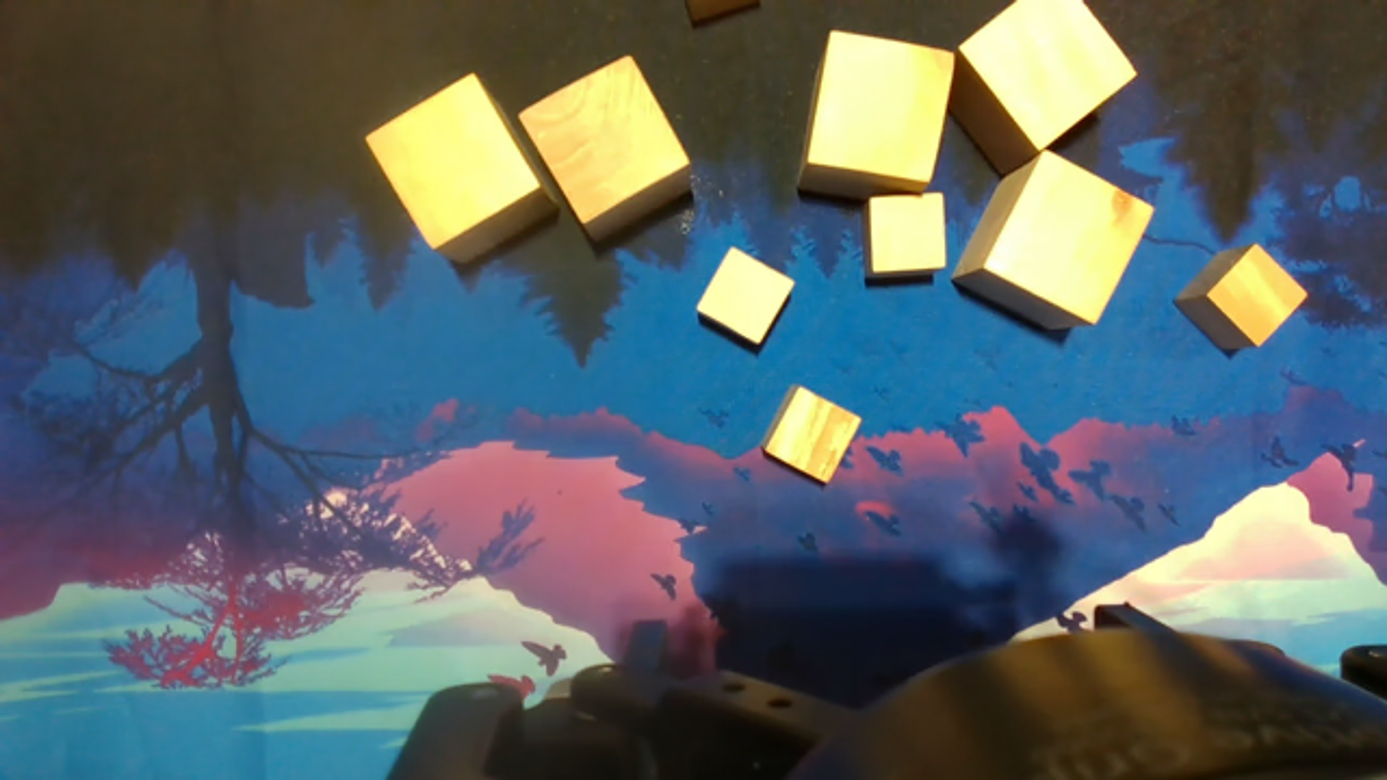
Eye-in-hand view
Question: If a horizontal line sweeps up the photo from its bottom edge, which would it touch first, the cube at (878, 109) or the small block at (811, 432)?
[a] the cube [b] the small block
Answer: b

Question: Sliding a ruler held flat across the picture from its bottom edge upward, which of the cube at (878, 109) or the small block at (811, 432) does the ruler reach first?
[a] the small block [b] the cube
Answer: a

